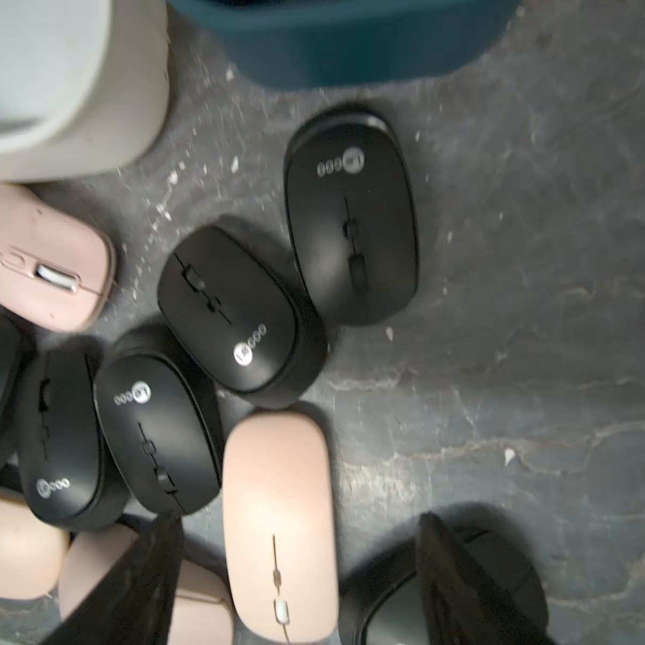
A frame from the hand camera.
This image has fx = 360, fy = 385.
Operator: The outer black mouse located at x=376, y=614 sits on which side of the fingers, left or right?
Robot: right
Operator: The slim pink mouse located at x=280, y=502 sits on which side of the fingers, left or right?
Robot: left
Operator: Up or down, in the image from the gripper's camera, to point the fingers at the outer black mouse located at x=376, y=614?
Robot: down
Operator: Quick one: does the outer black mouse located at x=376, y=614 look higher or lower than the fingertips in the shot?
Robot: lower
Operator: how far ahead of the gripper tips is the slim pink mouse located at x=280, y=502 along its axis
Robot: about 0.060 metres
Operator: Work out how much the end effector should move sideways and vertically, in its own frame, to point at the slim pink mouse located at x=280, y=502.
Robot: left: 0.012 metres / down: 0.067 metres
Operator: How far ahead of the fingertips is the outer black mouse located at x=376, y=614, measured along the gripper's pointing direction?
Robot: about 0.032 metres
